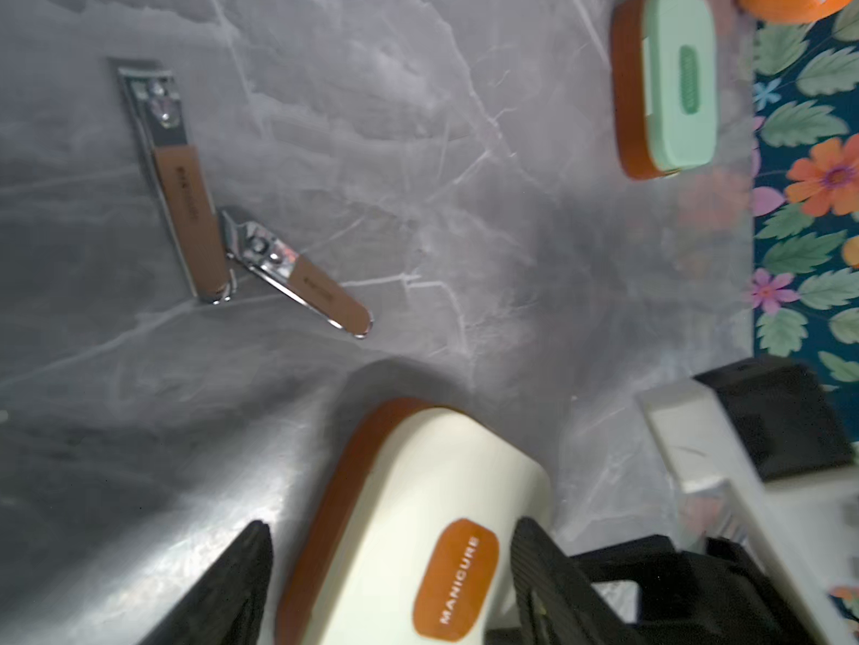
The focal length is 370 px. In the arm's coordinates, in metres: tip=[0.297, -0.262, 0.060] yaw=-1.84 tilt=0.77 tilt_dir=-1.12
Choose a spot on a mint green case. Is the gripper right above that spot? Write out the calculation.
Mint green case: at (677, 85)
Going straight down, the gripper lands at: (343, 494)
Gap right in the picture: about 0.239 m
Gap up in the picture: about 0.204 m
Picture right, in the arm's axes = (cos(yaw), sin(yaw)) = (cos(-1.84), sin(-1.84)) = (-0.266, -0.964)
Picture up, in the arm's axes = (-sin(yaw), cos(yaw)) = (0.964, -0.266)
Move = gap right * picture right + gap up * picture up = 0.239 * (-0.266, -0.964) + 0.204 * (0.964, -0.266) = (0.133, -0.285) m
New position = tip + move = (0.297, -0.262) + (0.133, -0.285) = (0.430, -0.547) m
Length of the move = sqrt(0.133^2 + (-0.285)^2) = 0.315 m
Lined up (within 0.02 m)? 0.315 >= 0.02, so no
